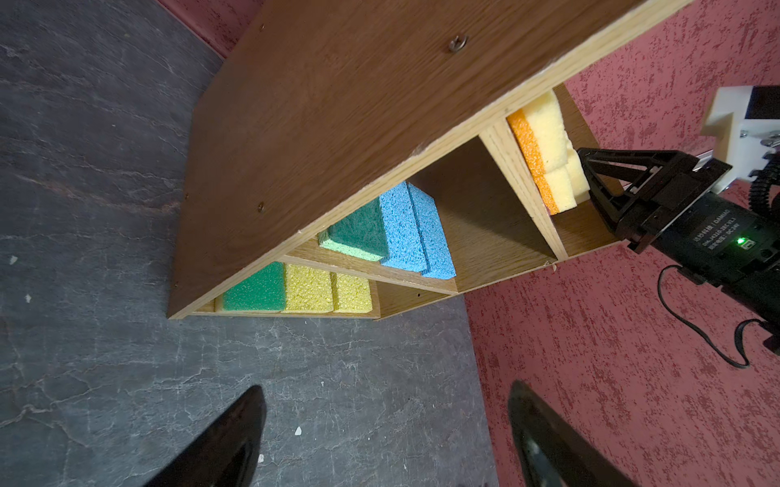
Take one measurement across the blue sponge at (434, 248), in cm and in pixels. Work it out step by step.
Physical span ≈ 12.3 cm
Opposite edges: (426, 194), (439, 278)
Span in pixels = √((439 − 426)² + (278 − 194)²) = 85 px
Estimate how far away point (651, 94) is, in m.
0.547
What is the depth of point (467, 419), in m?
0.652
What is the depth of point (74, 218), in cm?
23.9
